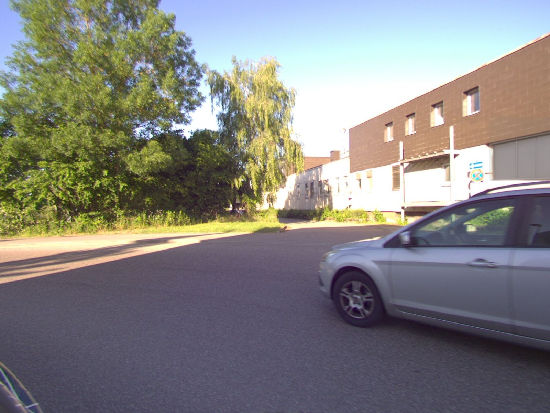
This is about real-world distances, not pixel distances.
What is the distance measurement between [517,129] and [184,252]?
14381 mm

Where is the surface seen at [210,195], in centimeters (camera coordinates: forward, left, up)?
(2381, 445, 73)

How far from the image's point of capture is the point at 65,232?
1785 centimetres

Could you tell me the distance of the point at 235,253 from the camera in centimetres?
984

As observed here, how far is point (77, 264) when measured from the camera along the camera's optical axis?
8.80 meters

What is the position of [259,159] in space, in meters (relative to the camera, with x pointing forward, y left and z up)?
(28.68, 1.30, 3.80)

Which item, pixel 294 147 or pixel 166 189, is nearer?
pixel 166 189

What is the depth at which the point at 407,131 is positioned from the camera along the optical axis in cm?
2190

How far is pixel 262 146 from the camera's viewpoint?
23371 mm

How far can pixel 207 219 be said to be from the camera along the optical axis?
2402 centimetres

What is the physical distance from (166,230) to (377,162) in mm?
15461

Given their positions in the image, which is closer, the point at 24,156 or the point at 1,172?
the point at 24,156

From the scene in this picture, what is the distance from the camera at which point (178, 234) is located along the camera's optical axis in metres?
16.6

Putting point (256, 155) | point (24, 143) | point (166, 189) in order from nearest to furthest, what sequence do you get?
point (24, 143), point (166, 189), point (256, 155)

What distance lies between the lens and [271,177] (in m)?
27.9

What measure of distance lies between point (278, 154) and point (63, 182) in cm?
1280

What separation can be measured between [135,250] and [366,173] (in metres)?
19.5

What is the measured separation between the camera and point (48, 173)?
17.1m

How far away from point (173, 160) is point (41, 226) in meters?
7.41

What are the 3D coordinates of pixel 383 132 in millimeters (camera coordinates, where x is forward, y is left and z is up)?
(24203, -7637, 5060)

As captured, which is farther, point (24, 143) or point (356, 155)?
point (356, 155)

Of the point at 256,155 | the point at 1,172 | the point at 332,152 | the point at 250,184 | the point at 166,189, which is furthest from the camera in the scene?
the point at 332,152

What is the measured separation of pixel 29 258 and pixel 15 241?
6.96 meters
